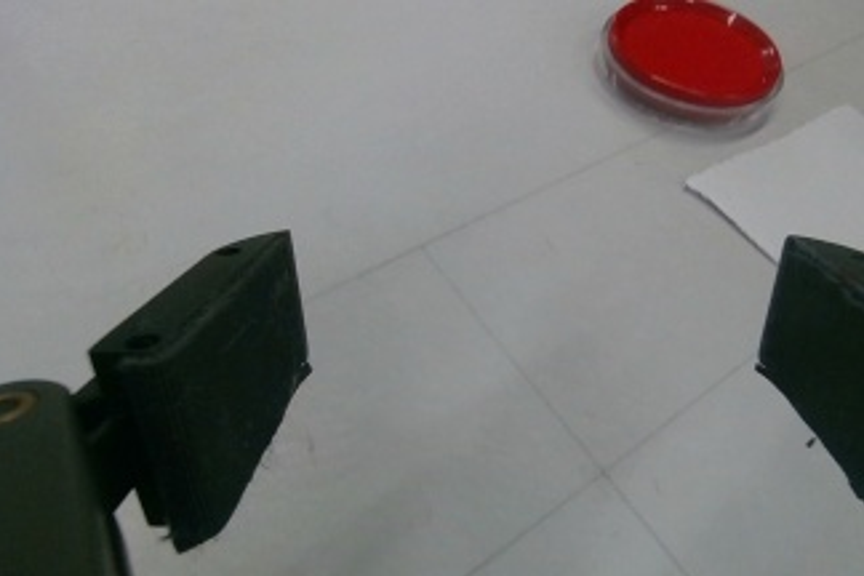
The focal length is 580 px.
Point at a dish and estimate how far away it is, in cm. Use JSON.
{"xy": [692, 54], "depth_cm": 24.9}
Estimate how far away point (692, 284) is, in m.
0.197
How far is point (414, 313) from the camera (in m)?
0.179
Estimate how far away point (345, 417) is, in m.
0.159
